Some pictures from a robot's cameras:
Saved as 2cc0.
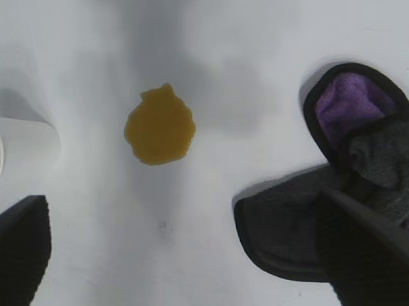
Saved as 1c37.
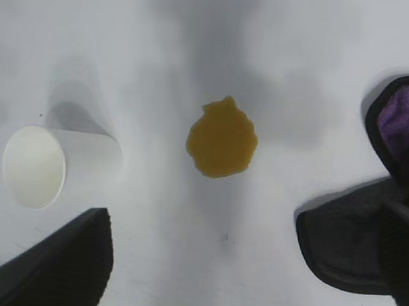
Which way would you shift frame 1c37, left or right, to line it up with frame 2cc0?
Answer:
Left.
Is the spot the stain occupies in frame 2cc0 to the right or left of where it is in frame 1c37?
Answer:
Left.
